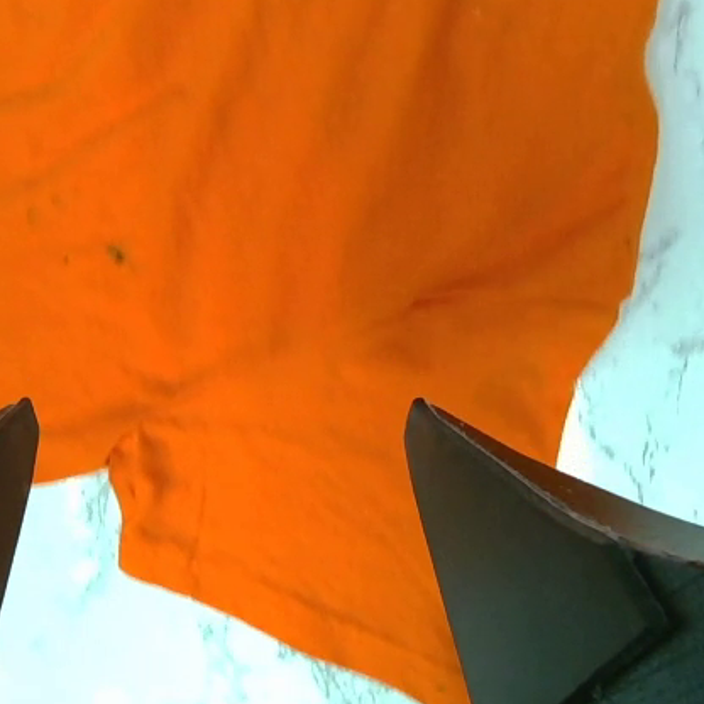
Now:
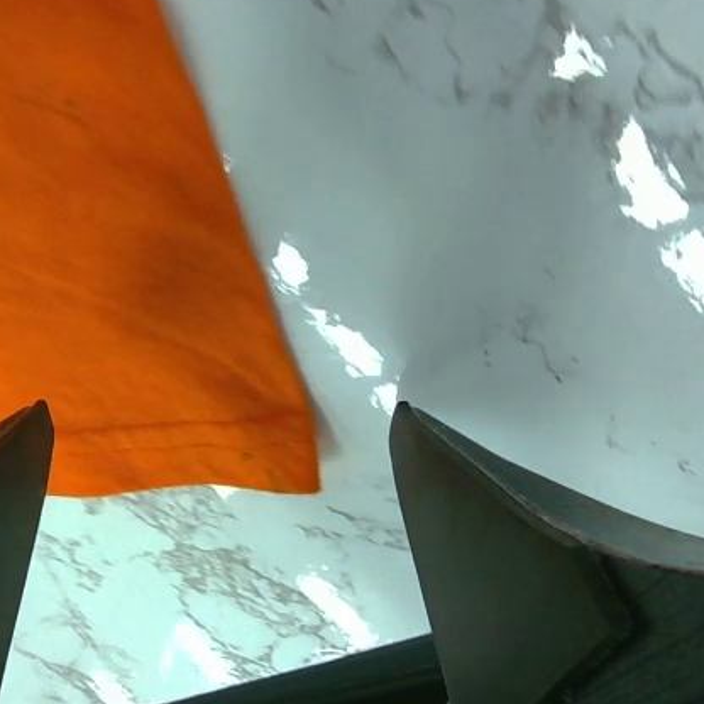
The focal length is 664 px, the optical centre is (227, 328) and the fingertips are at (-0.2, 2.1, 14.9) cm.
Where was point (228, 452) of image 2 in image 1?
[425, 679]
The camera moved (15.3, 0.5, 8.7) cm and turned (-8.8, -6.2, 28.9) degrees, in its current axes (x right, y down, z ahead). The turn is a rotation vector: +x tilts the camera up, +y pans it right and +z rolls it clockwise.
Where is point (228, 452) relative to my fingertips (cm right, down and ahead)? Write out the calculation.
Same point in image 1: (425, 679)
Lens distortion: small
With the camera's turn undone = (425, 679) rotated by (8.8, 6.2, -28.9) degrees = (613, 423)
Parallax in x = 613 - 228 = 385 px
Pixels from centre = 613 - 227 = 386 px
Depth = (focal length × move right - pixels from centre × move ahead) / parallax = (664 × 15.3 - 386 × 8.7) / 385 = (10159.2 - 3358.2) / 385 = 6801 / 385 = 17.7 cm
Right of the camera = (x - centre x) × depth / focal length = (228 - 227) × 17.7 / 664 = 0.0 cm
Down from the camera = (y - centre y) × depth / focal length = (452 - 328) × 17.7 / 664 = 3.3 cm
Offset = (right, down, depth) - fingertips = (0.0, 3.3, 17.7) - (-0.2, 2.1, 14.9) = (0.2, 1.2, 2.8) cm
Between the fingers? no
